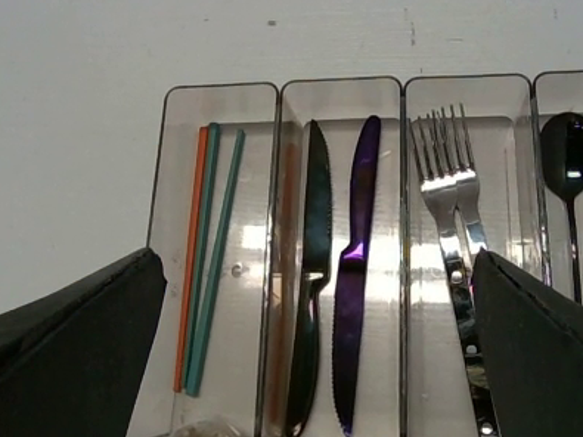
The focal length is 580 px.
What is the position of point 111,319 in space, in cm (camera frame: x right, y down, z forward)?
(-3.6, 2.0, 12.0)

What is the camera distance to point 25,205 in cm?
46.3

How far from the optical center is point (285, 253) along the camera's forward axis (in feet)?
1.326

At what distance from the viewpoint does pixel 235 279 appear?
0.410 metres

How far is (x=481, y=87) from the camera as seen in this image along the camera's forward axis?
1.173ft

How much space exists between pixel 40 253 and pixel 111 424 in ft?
1.185

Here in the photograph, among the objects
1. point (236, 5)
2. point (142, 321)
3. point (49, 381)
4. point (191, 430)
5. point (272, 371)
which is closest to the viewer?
point (49, 381)

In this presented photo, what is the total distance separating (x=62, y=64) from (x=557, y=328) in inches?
19.09

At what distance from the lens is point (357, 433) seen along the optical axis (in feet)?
1.201

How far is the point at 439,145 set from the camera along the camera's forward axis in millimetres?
399

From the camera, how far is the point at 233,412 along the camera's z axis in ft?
1.270

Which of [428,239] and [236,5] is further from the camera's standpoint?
[236,5]

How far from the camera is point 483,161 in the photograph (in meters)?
0.391

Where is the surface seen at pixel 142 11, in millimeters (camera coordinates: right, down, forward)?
(-124, -173, 487)

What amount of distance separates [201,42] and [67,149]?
136mm

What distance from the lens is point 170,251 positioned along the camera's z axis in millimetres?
426

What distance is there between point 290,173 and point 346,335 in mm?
121

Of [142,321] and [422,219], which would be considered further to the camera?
[422,219]

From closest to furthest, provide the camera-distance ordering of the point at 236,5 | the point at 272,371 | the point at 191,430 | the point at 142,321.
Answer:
1. the point at 142,321
2. the point at 191,430
3. the point at 272,371
4. the point at 236,5

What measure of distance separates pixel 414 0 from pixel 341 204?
0.172m

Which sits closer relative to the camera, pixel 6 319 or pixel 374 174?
pixel 6 319

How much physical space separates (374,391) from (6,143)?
348 millimetres

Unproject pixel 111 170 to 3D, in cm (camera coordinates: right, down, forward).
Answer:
(-13.7, -3.7, 45.5)
